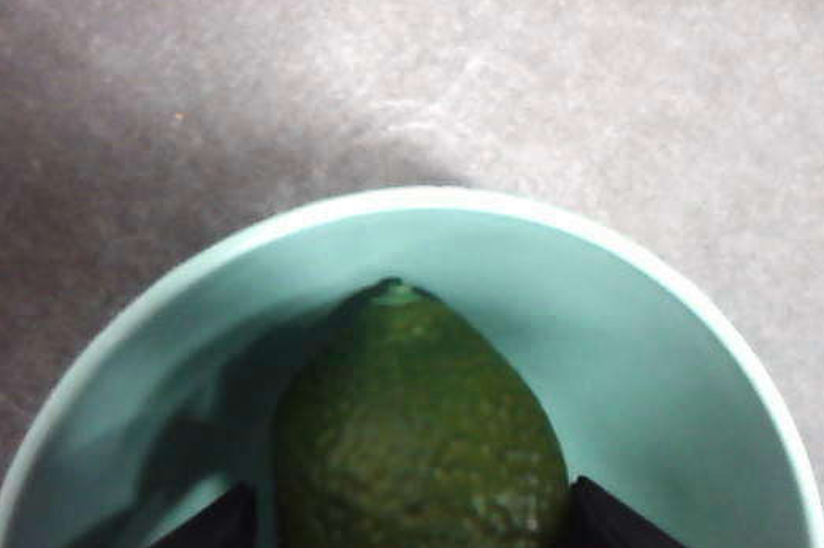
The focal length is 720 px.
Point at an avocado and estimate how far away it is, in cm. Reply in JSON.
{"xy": [420, 469], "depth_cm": 9.7}
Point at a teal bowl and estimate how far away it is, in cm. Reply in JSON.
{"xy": [663, 406], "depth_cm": 12.9}
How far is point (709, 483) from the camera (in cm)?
12.6
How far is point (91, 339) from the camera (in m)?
0.148
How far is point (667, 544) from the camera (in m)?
0.096
